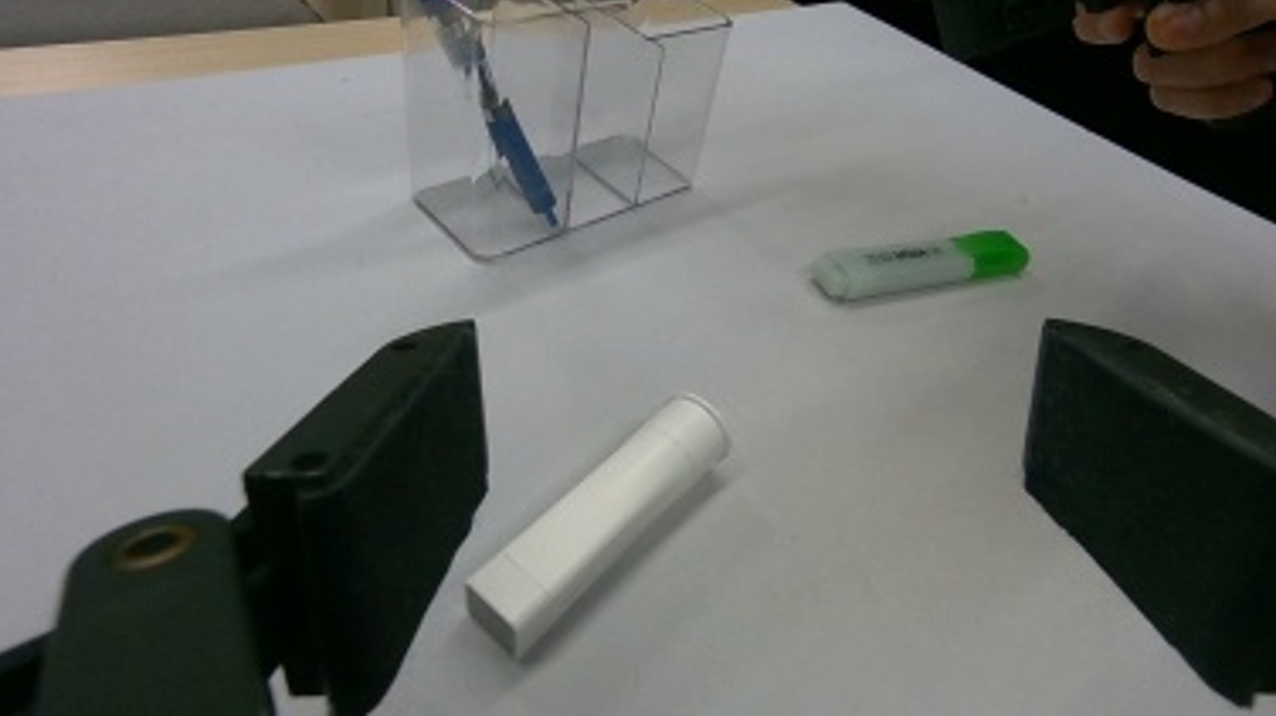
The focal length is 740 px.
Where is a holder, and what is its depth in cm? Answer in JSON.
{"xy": [565, 55], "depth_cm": 26.5}
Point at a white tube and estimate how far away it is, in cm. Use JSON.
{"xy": [531, 581], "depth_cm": 18.5}
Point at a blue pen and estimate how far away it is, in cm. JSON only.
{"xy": [527, 178], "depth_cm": 29.2}
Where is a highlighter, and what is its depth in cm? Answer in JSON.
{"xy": [860, 273], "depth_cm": 32.7}
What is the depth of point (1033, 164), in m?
0.485
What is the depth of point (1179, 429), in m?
0.074
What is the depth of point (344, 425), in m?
0.069
